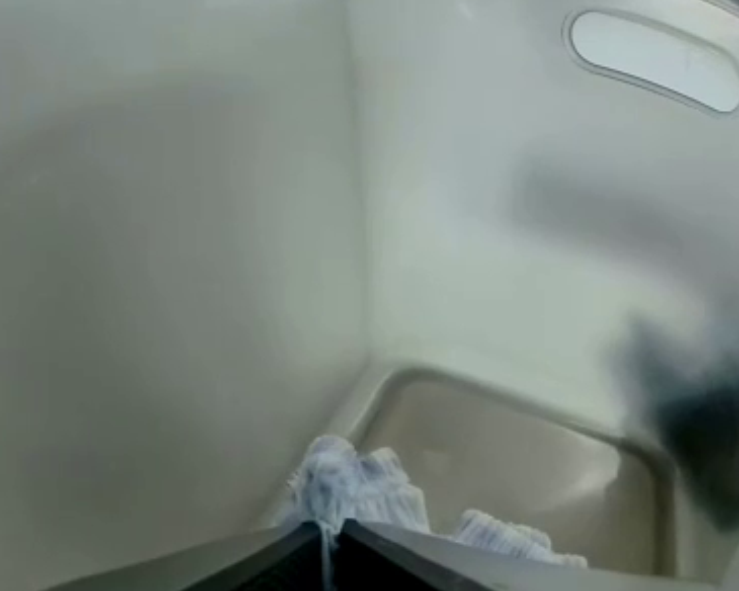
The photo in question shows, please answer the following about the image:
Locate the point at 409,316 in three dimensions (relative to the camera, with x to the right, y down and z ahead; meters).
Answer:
(0.049, 0.025, 0.371)

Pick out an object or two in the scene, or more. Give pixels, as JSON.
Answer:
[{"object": "blue-white laundry", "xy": [359, 478]}, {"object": "basket", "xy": [77, 268]}]

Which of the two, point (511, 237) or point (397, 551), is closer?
point (397, 551)

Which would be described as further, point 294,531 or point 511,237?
point 511,237

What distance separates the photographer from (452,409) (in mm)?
332

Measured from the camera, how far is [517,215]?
1.064 feet

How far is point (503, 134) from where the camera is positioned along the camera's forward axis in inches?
12.00

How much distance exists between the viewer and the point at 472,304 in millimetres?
357

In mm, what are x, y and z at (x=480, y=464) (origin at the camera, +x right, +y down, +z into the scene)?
(122, 169, 281)

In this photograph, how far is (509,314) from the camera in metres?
0.353

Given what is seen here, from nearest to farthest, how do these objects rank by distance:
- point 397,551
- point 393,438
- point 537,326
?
point 397,551, point 393,438, point 537,326

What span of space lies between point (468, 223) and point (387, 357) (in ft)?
0.599

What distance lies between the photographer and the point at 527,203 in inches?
12.60

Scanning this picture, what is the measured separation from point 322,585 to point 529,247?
0.353m

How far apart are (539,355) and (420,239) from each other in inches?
7.88

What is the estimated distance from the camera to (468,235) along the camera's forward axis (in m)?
0.337

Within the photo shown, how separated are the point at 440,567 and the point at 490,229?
0.327 m

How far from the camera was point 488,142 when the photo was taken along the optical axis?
12.16 inches
